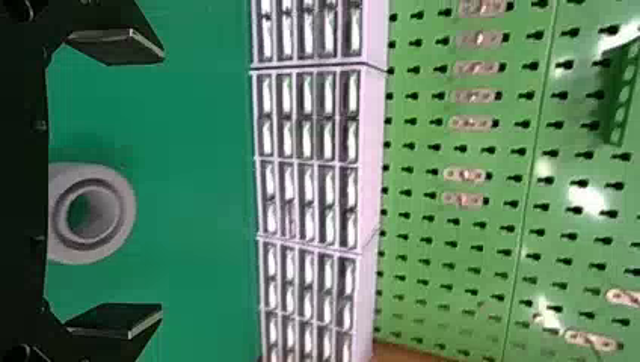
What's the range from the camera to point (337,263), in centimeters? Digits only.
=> 61.4
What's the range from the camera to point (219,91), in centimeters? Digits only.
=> 54.5
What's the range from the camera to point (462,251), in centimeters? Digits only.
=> 67.5
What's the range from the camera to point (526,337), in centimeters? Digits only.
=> 65.9
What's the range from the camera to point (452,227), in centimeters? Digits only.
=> 67.3
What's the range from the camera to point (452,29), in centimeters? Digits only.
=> 60.1
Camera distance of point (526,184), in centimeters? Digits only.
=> 60.3
